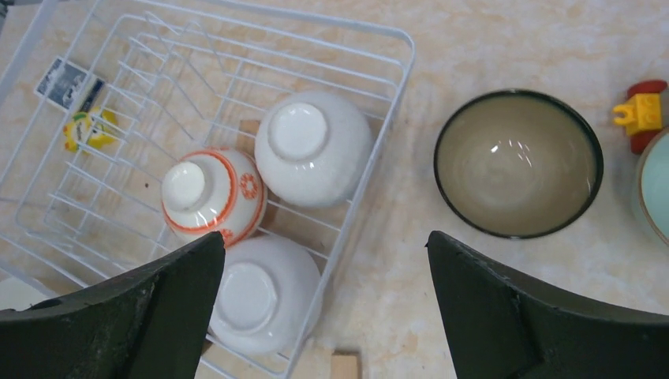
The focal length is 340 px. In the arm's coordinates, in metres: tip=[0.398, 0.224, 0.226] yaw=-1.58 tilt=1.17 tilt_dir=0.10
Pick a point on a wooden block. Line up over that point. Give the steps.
Wooden block: pixel (345, 362)
Where the gripper would land: (378, 269)
Gap right in the image ≈ -0.033 m
Gap up in the image ≈ -0.085 m
Image right, in the arm's axes = (cos(yaw), sin(yaw)) = (cos(-1.58), sin(-1.58)) = (-0.009, -1.000)
Image up, in the arm's axes = (-sin(yaw), cos(yaw)) = (1.000, -0.009)
Move = gap right × image right + gap up × image up = -0.033 × (-0.009, -1.000) + (-0.085) × (1.000, -0.009) = (-0.085, 0.034) m
Target = tip + move = (0.398, 0.224) + (-0.085, 0.034) = (0.313, 0.258) m
Distance to move = √((-0.085)² + 0.034²) = 0.092 m
Lined up before moving (within 0.02 m)? 0.092 ≥ 0.02, so no
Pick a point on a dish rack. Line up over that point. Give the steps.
Dish rack: pixel (200, 62)
Where the gripper would land: (378, 269)
Gap right in the image ≈ -0.221 m
Gap up in the image ≈ 0.266 m
Image right, in the arm's axes = (cos(yaw), sin(yaw)) = (cos(-1.58), sin(-1.58)) = (-0.009, -1.000)
Image up, in the arm's axes = (-sin(yaw), cos(yaw)) = (1.000, -0.009)
Move = gap right × image right + gap up × image up = -0.221 × (-0.009, -1.000) + 0.266 × (1.000, -0.009) = (0.268, 0.219) m
Target = tip + move = (0.398, 0.224) + (0.268, 0.219) = (0.666, 0.443) m
Distance to move = √(0.268² + 0.219²) = 0.346 m
Lined up before moving (within 0.02 m)? 0.346 ≥ 0.02, so no
